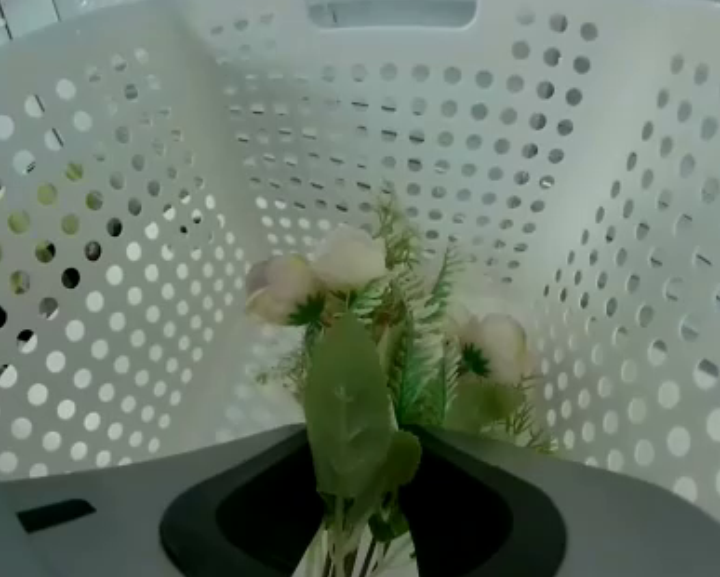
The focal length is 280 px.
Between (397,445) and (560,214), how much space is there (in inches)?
6.54

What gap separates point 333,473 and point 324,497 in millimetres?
14

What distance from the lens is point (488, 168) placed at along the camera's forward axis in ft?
0.493

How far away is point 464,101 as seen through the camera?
0.415 feet

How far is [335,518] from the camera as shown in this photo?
84 mm

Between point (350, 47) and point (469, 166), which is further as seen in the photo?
point (469, 166)

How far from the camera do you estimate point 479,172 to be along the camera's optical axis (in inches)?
6.06

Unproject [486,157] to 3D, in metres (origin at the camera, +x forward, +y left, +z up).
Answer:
(0.146, -0.073, 0.076)

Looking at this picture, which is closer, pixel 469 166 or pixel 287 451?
pixel 287 451

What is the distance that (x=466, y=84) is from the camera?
0.120 m

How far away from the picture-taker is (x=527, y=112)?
0.393 ft

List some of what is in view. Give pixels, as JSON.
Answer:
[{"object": "flowers", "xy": [363, 335]}, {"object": "basket", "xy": [698, 235]}]

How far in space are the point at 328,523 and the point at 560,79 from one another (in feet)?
0.724

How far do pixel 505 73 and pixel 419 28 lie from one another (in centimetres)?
4.8

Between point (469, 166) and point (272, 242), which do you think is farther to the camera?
point (272, 242)

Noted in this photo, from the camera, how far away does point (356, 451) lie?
0.080 meters

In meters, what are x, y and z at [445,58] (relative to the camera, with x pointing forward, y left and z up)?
(0.113, -0.042, 0.115)

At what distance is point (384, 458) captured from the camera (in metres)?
0.082
